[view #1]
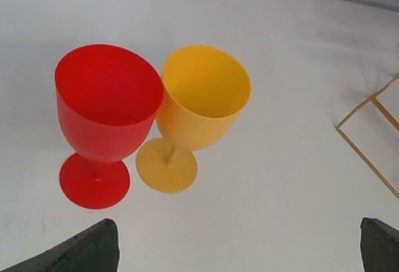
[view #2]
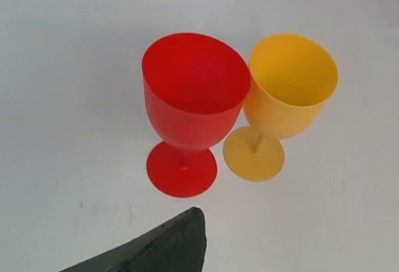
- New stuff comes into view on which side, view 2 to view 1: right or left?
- right
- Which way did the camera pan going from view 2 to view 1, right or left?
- right
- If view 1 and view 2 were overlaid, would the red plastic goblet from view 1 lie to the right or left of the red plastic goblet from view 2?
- left
